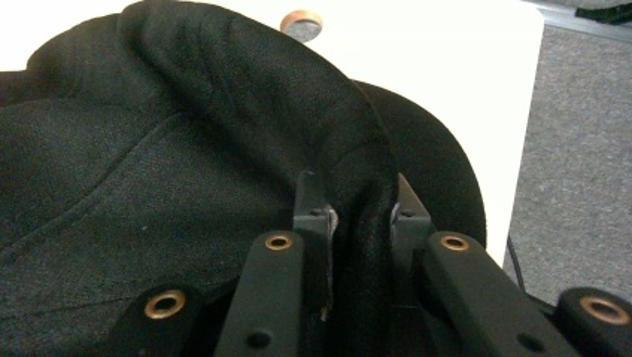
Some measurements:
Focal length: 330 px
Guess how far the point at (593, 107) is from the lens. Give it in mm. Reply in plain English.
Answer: The depth of the point at (593, 107) is 894 millimeters.
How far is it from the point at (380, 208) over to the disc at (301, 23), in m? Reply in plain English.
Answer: A string stretched from the point at (380, 208) to the disc at (301, 23) would measure 0.338 meters.
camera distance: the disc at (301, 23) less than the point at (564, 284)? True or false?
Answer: True.
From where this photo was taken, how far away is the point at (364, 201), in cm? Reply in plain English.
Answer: The distance between the lens and the point at (364, 201) is 8.9 centimeters.
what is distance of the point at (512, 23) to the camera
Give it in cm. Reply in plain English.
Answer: From the lens, the point at (512, 23) is about 33.2 centimeters away.
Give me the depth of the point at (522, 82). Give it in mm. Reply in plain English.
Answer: The point at (522, 82) has a depth from the camera of 313 millimeters.
